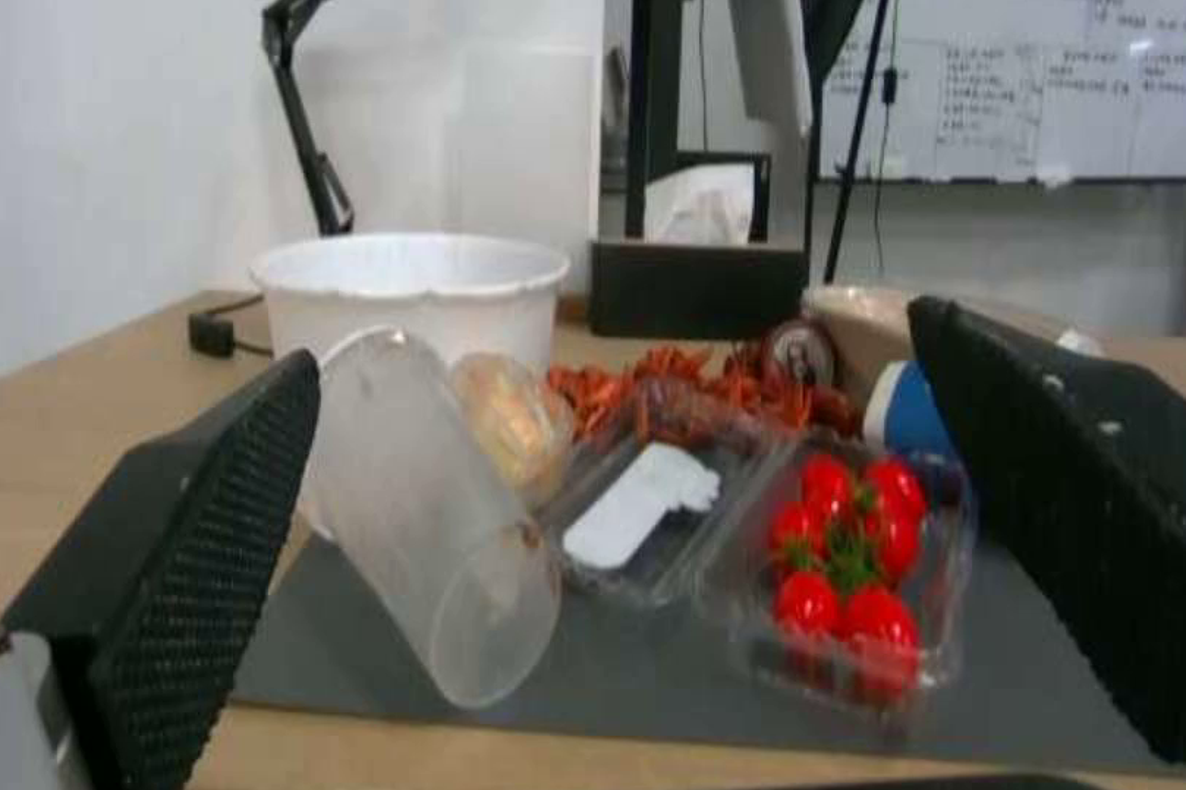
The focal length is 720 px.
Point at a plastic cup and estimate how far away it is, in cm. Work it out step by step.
Position in the image: (420, 510)
Opposite edges: (351, 562), (499, 475)
Apparent span = sqrt((499 - 351)^2 + (562 - 475)^2) = 172 px
Real span ≈ 6.7 cm
Distance = focal length * real span / apparent span = 720 * 6.7 / 172 = 28.0 cm
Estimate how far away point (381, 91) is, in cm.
84.0
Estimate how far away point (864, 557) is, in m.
0.326
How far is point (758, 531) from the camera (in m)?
0.347
